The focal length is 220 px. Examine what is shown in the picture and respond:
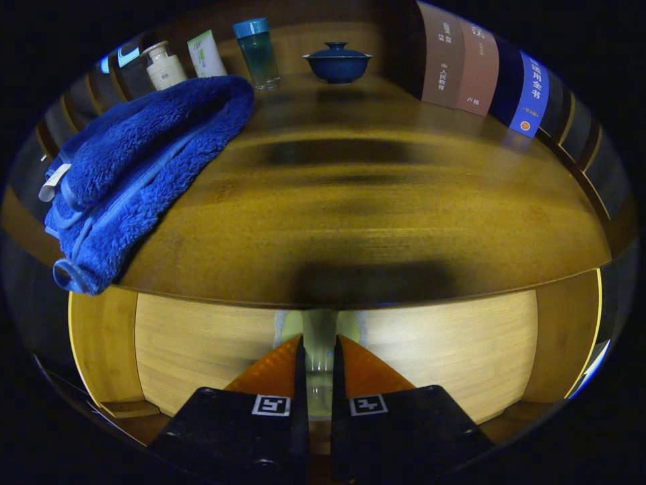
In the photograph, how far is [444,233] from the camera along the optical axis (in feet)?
0.261

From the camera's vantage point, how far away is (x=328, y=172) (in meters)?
0.099

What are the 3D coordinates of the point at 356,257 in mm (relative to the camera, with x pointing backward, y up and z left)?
(-79, -6, -12)

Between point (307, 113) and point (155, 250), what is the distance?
0.460 feet

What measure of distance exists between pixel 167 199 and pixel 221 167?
0.039 metres

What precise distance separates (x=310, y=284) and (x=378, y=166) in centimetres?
7.2

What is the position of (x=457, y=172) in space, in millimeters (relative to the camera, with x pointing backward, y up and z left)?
(-95, 43, -71)

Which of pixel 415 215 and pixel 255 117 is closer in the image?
pixel 415 215

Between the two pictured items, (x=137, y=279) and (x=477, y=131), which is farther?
(x=477, y=131)

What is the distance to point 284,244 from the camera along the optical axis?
0.083 m

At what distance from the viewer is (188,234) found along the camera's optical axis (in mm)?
91

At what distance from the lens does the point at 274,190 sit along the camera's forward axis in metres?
0.097

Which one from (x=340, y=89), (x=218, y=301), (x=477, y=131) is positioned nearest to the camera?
(x=218, y=301)

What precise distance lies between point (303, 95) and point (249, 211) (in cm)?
15.1

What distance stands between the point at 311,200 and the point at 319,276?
0.037 meters

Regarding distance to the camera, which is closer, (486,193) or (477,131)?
(486,193)

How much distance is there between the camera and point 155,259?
0.086 m

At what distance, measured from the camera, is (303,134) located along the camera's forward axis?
11.8cm

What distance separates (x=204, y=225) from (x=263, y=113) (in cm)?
11.9

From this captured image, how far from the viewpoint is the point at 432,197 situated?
8.8cm

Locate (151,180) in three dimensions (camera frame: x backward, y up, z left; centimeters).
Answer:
(-8.9, 4.1, 9.4)

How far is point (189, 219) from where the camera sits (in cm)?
9.6

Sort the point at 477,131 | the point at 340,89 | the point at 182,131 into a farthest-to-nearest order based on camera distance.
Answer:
the point at 340,89, the point at 477,131, the point at 182,131
